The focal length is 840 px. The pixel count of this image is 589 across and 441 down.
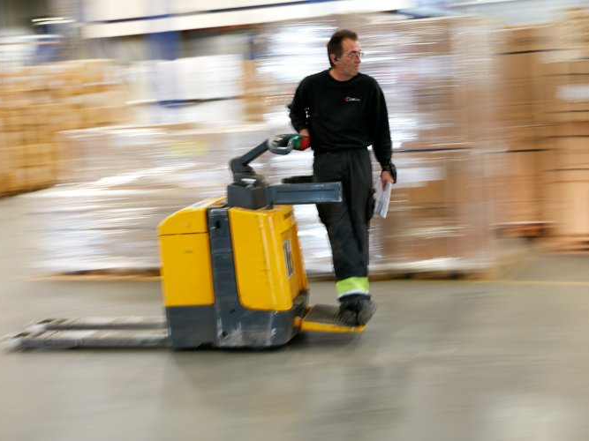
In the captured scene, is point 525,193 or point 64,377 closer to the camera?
point 64,377

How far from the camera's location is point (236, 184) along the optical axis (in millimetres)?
4409

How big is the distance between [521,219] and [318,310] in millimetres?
3206

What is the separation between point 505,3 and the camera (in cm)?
1319

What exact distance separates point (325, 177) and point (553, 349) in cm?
147

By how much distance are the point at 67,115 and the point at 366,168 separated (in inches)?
332

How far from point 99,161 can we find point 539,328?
3653 millimetres

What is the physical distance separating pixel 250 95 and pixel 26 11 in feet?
58.8

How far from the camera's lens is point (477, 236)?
5.93 meters

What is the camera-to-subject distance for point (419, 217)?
19.4 feet

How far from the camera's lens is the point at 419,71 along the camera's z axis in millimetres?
5797

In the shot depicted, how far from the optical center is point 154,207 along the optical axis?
6318 millimetres

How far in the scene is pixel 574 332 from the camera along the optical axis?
4.52 m

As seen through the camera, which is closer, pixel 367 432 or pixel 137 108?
pixel 367 432

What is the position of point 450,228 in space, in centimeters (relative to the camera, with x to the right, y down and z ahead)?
(110, 6, 591)

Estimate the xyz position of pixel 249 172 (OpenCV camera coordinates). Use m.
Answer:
(-0.24, -0.26, 4.47)

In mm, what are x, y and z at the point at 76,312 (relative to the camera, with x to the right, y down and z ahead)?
(-1476, 624, 5643)

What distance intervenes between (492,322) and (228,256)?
159cm

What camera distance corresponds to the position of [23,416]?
3.68m

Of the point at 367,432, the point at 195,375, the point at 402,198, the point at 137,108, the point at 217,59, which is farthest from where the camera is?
the point at 217,59

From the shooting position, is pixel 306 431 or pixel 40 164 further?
pixel 40 164

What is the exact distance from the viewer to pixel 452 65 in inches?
226

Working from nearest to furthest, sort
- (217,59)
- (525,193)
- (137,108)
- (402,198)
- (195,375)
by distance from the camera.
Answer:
(195,375), (402,198), (525,193), (137,108), (217,59)
